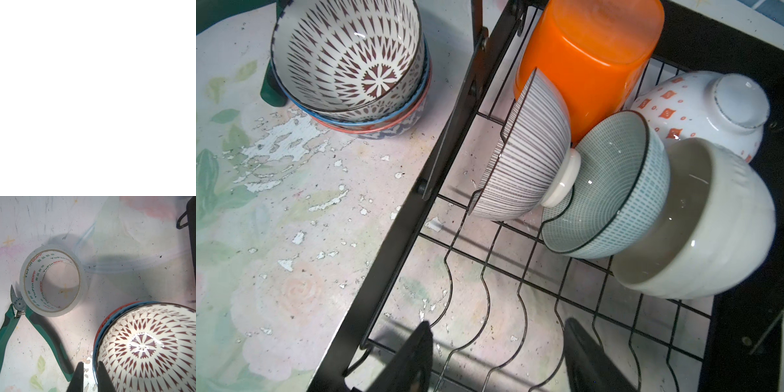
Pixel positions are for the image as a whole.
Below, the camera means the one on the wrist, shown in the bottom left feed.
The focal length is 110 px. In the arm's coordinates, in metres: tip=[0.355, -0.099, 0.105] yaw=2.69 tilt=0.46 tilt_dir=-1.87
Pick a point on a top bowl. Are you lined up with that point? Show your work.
Top bowl: pixel (162, 348)
Spot straight below the gripper: (92, 333)
Gap right in the image ≈ 0.090 m
Gap up in the image ≈ -0.004 m
Image right, in the arm's axes = (cos(yaw), sin(yaw)) = (cos(2.69), sin(2.69)) = (-0.900, 0.436)
Image up, in the arm's axes = (-sin(yaw), cos(yaw)) = (-0.436, -0.900)
Move = gap right × image right + gap up × image up = 0.090 × (-0.900, 0.436) + (-0.004) × (-0.436, -0.900) = (-0.079, 0.043) m
New position = tip + move = (0.355, -0.099) + (-0.079, 0.043) = (0.276, -0.056) m
Distance to move = √((-0.079)² + 0.043²) = 0.090 m
Lined up (within 0.02 m)? 0.090 ≥ 0.02, so no
